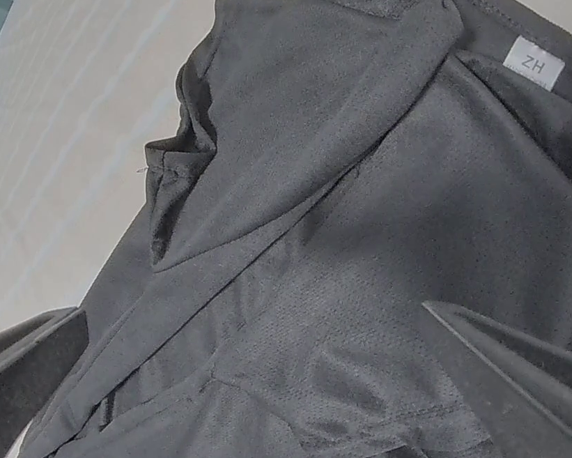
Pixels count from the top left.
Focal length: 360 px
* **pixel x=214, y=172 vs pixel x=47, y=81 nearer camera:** Pixel x=214, y=172.
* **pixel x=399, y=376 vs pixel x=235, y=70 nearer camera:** Pixel x=399, y=376.
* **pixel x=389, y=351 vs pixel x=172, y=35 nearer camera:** Pixel x=389, y=351.
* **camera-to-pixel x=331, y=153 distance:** 5 inches.
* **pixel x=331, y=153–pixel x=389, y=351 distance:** 3 inches.
